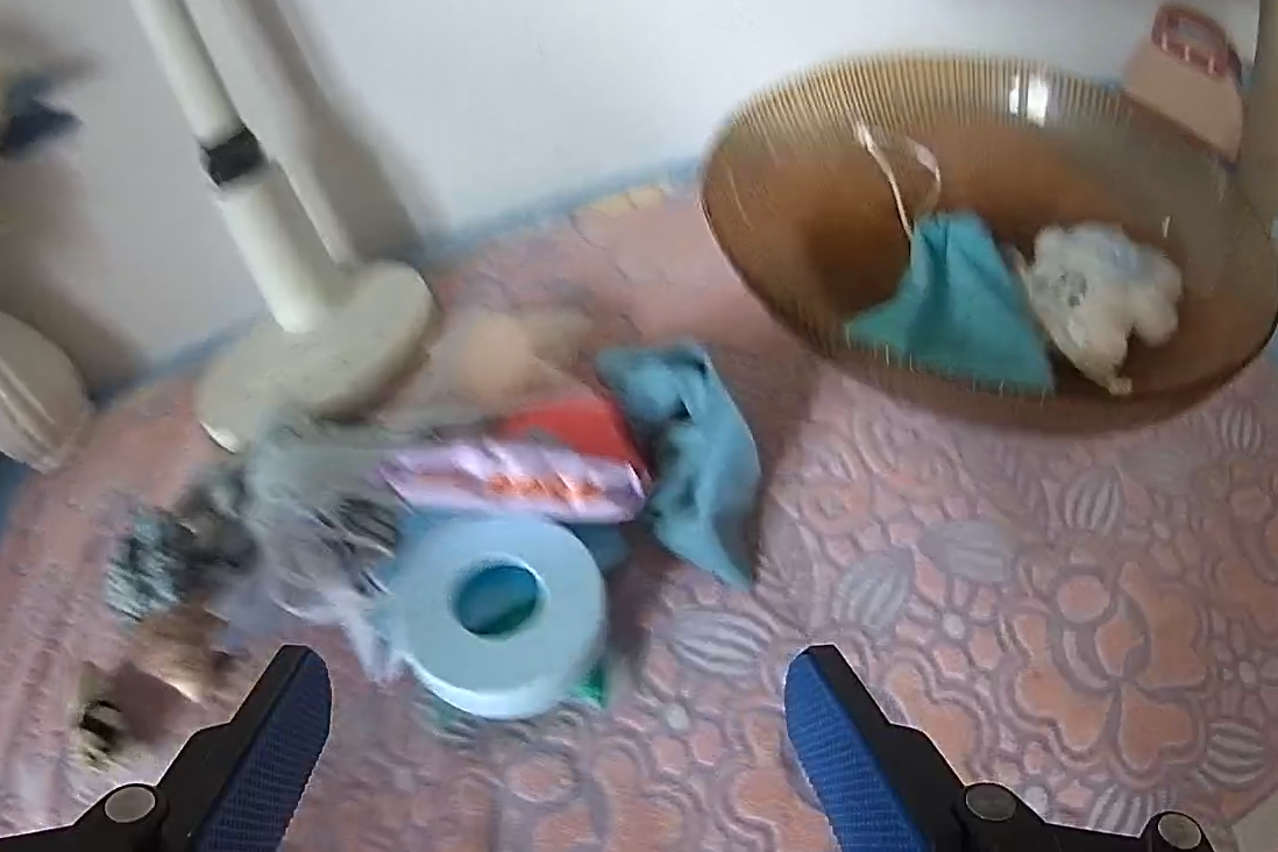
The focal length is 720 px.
<question>How wide is the pale blue tape roll, for grasping purposes?
A: 69 mm
B: 151 mm</question>
<answer>A: 69 mm</answer>
<question>What's the z-distance of the amber bowl from the camera?
A: 327 mm
B: 487 mm</question>
<answer>A: 327 mm</answer>
<question>What is the distance between the camera and the pale blue tape roll?
A: 224 mm
B: 318 mm
C: 158 mm
D: 452 mm</question>
<answer>A: 224 mm</answer>
<question>What's the depth to the teal pouch?
A: 160 mm
B: 259 mm</question>
<answer>B: 259 mm</answer>
<question>Between the teal pouch at x=965, y=312 and the pale blue tape roll at x=505, y=615, how far is it?
A: 220 mm
B: 56 mm
C: 112 mm</question>
<answer>A: 220 mm</answer>
